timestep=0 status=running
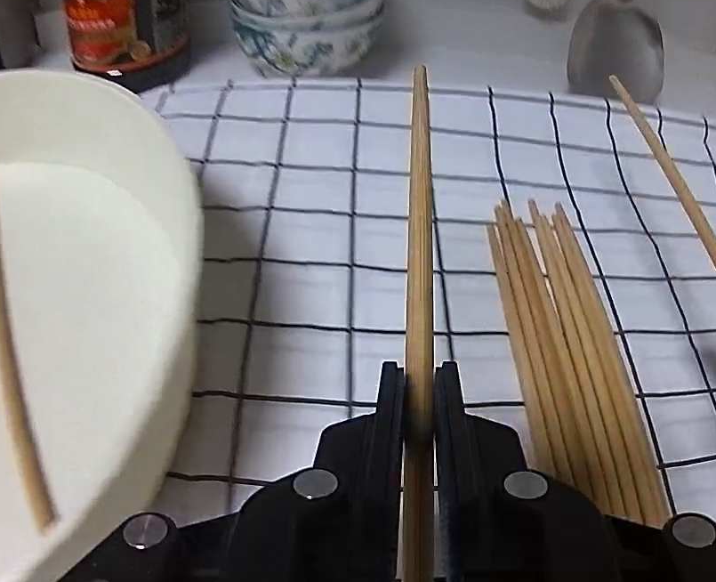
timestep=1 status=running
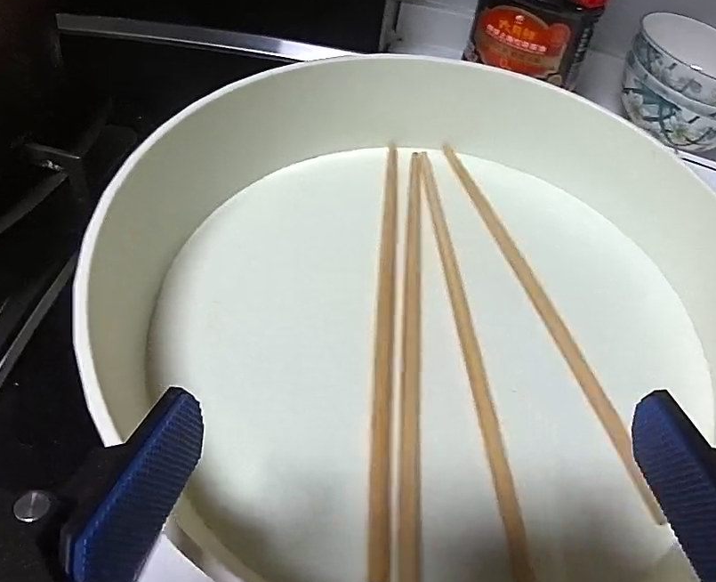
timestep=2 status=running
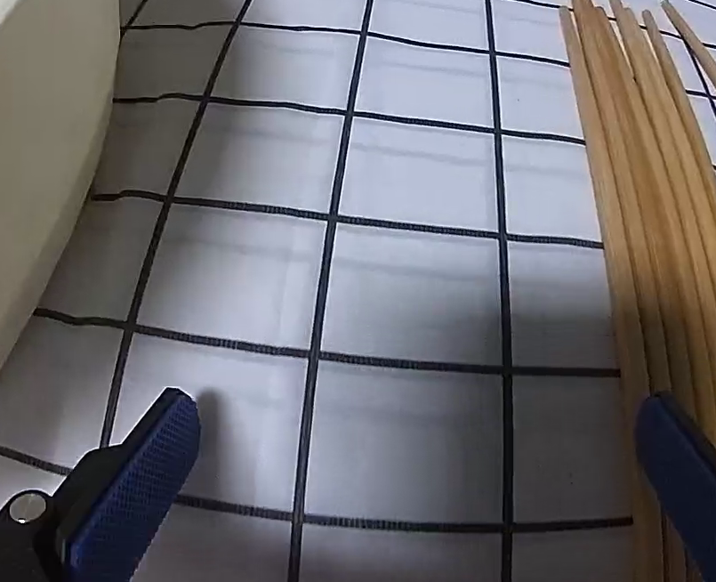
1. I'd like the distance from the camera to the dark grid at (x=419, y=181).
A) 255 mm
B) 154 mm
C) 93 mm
B) 154 mm
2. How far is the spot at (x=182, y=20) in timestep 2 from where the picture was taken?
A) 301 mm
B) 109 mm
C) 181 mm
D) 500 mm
C) 181 mm
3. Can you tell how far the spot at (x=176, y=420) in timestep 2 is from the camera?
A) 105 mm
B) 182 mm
A) 105 mm
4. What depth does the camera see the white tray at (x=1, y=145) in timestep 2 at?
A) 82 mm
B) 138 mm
A) 82 mm
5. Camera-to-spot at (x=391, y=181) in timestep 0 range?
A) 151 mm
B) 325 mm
B) 325 mm
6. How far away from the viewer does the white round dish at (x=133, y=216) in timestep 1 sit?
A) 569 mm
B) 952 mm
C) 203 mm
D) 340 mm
C) 203 mm
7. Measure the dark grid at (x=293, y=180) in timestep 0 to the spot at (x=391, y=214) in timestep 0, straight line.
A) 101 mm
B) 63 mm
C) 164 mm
B) 63 mm
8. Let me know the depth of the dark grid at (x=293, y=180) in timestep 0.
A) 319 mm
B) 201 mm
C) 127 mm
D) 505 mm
A) 319 mm
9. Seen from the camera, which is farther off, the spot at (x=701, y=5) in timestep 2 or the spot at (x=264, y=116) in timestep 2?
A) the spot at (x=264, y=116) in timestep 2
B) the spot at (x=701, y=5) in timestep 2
B) the spot at (x=701, y=5) in timestep 2
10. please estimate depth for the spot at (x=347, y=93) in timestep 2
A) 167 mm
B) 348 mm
A) 167 mm
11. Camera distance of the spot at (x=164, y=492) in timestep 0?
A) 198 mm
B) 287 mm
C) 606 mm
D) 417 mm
A) 198 mm
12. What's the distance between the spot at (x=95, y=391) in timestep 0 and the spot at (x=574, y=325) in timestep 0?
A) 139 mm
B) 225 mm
B) 225 mm
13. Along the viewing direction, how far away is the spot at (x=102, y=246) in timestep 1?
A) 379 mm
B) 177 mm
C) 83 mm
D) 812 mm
B) 177 mm
